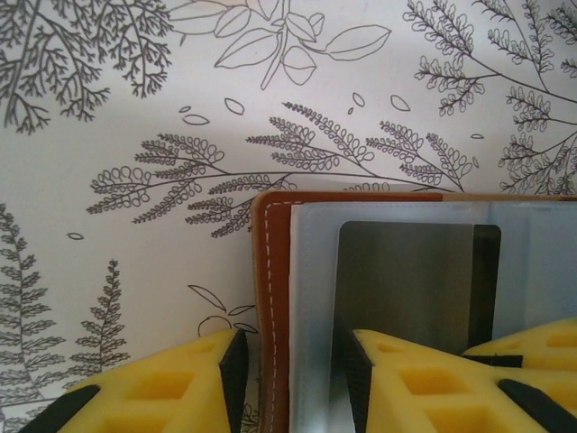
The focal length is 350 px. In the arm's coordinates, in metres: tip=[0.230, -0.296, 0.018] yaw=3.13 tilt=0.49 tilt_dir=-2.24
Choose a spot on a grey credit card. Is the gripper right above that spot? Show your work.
Grey credit card: pixel (406, 271)
Going straight down, the gripper lands at: (298, 345)
Error right in the image ≈ 0.030 m
Error up in the image ≈ 0.018 m
Image right, in the arm's axes = (cos(yaw), sin(yaw)) = (cos(3.13), sin(3.13)) = (-1.000, 0.012)
Image up, in the arm's axes = (-sin(yaw), cos(yaw)) = (-0.012, -1.000)
Move = error right * image right + error up * image up = 0.030 * (-1.000, 0.012) + 0.018 * (-0.012, -1.000) = (-0.030, -0.018) m
New position = tip + move = (0.230, -0.296) + (-0.030, -0.018) = (0.200, -0.314) m
Distance to move = sqrt((-0.030)^2 + (-0.018)^2) = 0.035 m
Lined up (within 0.02 m)? 0.035 >= 0.02, so no
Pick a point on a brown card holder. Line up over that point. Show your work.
Brown card holder: pixel (271, 271)
Going straight down, the gripper lands at: (298, 345)
Error right in the image ≈ -0.007 m
Error up in the image ≈ 0.021 m
Image right, in the arm's axes = (cos(yaw), sin(yaw)) = (cos(3.13), sin(3.13)) = (-1.000, 0.012)
Image up, in the arm's axes = (-sin(yaw), cos(yaw)) = (-0.012, -1.000)
Move = error right * image right + error up * image up = -0.007 * (-1.000, 0.012) + 0.021 * (-0.012, -1.000) = (0.007, -0.021) m
New position = tip + move = (0.230, -0.296) + (0.007, -0.021) = (0.237, -0.317) m
Distance to move = sqrt(0.007^2 + (-0.021)^2) = 0.022 m
Lined up before the move (within 0.02 m)? 0.022 >= 0.02, so no
